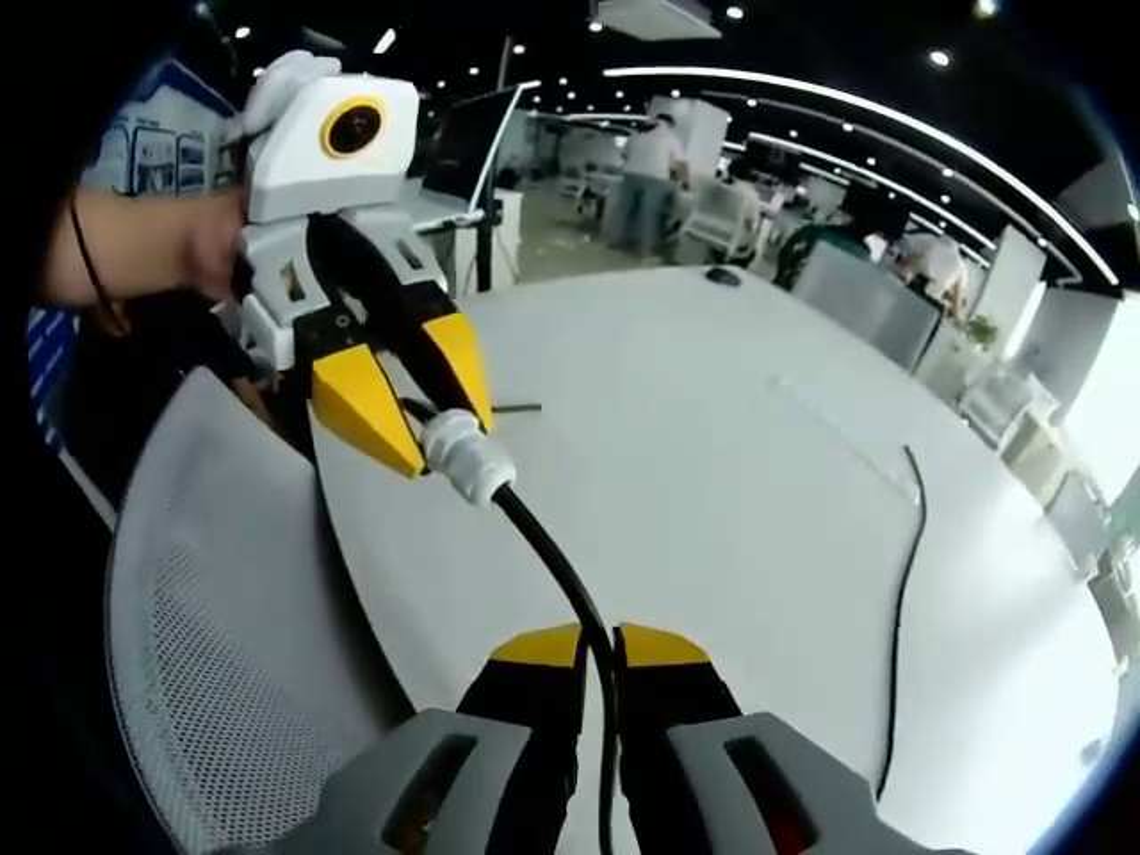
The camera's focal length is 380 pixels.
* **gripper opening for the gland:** 1.9 cm
